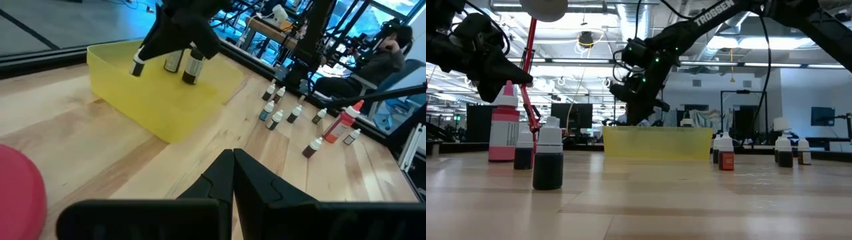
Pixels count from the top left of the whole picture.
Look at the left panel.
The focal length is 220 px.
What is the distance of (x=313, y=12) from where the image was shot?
0.558 m

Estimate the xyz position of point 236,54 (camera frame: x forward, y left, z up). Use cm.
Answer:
(75.0, -7.5, 23.3)

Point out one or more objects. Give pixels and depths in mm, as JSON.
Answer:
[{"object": "table", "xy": [220, 143], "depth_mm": 363}]

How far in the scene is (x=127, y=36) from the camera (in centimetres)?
273.8

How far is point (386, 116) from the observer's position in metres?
3.214

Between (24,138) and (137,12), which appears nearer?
(24,138)

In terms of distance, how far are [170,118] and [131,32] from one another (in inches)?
120.03

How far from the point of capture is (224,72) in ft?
1.613

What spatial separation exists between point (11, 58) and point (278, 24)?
6.592 ft

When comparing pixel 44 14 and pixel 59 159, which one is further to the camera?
pixel 44 14

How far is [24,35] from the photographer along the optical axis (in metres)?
1.878

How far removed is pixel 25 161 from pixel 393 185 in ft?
2.183

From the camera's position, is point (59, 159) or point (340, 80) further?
point (340, 80)

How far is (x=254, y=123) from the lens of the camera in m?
0.460

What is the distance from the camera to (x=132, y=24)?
10.245 feet

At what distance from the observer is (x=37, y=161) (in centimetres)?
22.2

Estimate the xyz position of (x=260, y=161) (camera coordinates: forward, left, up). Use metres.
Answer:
(0.368, -0.079, -0.066)

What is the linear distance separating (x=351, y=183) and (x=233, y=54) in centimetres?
52.5
